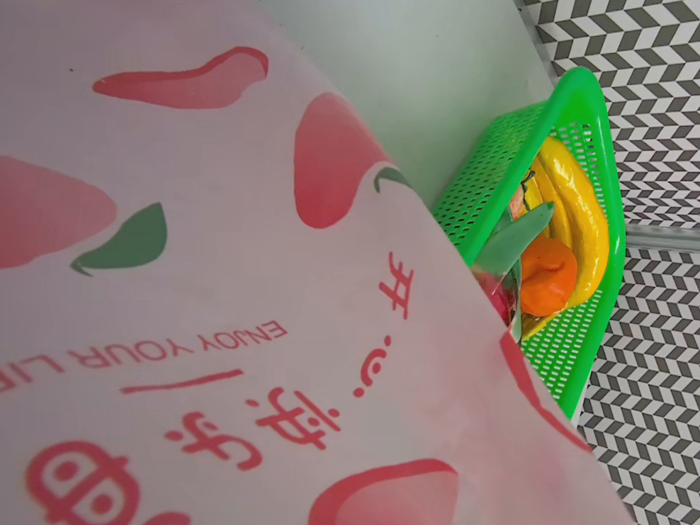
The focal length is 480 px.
point x=502, y=255 depth estimate (centimetres):
36
point x=527, y=299 vs point x=340, y=63 nearer:
point x=340, y=63
nearest pick (point x=689, y=195, point x=551, y=98):
point x=551, y=98
point x=571, y=170 depth (centimetres):
43
point x=315, y=443 distance from viewpoint (centimetres):
15
